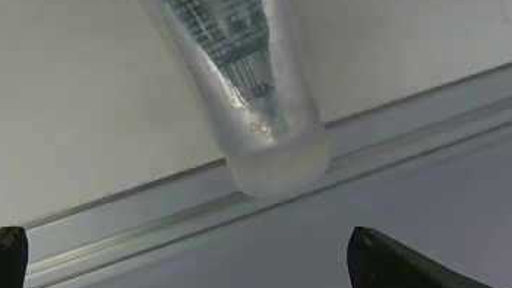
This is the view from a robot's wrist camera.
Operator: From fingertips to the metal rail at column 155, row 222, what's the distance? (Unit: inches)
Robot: 6.5 inches in a straight line.
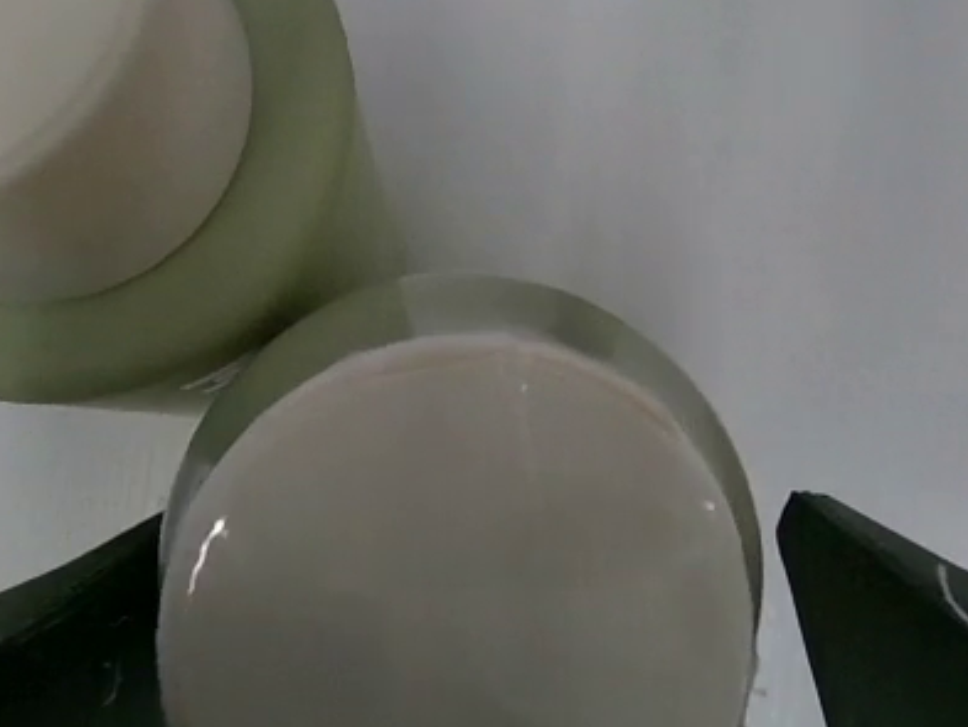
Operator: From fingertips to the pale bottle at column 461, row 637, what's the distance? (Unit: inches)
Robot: 3.0 inches in a straight line.
